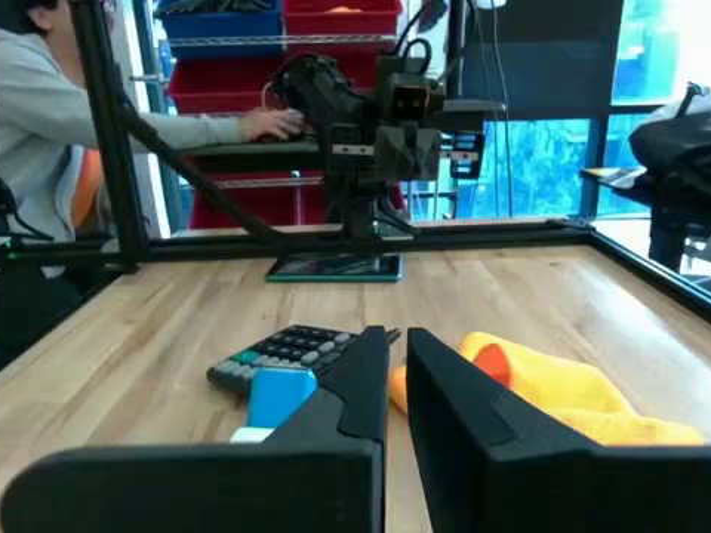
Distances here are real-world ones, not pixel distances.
Q1. Work out how far pixel (174, 89) is from pixel (590, 104).
A1. 272.3 centimetres

Q2. Which of the two, pixel (390, 304) or pixel (169, 356), is further from the camera?
A2. Pixel (390, 304)

Q3. Relative to the camera, is pixel (590, 104) farther off than pixel (246, 327)?
A3. Yes

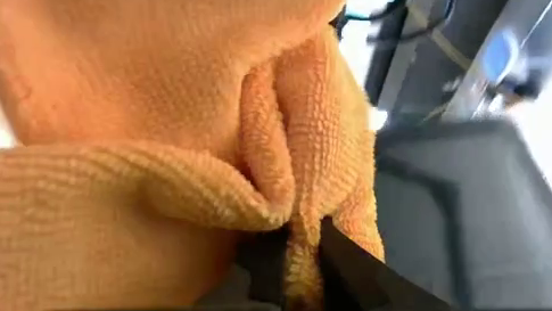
Q4. Work out how far pixel (80, 49) is from pixel (191, 185).
A4. 5.4 centimetres

Q5. Which of the two, pixel (23, 195) or pixel (80, 49), is further from the camera?
A5. Pixel (80, 49)

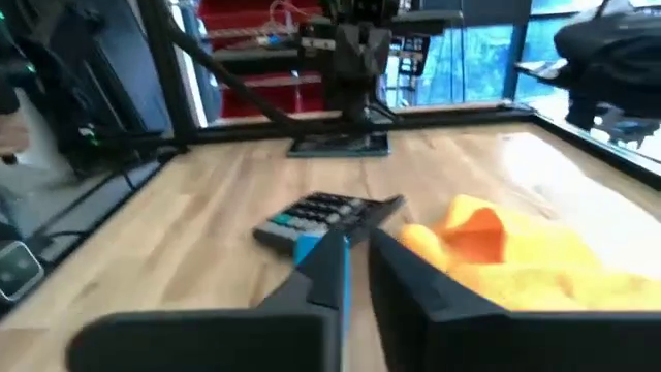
Q6. Work out how far pixel (404, 112) is from pixel (525, 237).
A6. 51.6 centimetres

Q7. Which of the two, pixel (485, 68) or pixel (525, 237), is further from the camera?
A7. Pixel (485, 68)

